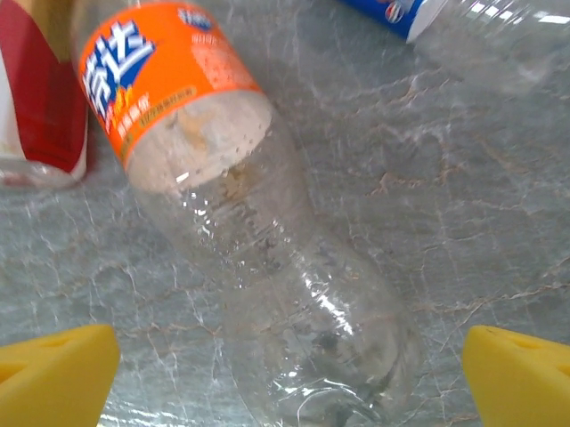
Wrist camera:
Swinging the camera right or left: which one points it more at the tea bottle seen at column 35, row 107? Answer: left
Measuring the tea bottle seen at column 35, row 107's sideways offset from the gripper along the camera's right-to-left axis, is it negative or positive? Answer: positive
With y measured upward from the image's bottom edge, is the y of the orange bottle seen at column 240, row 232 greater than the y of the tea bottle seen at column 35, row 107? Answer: no
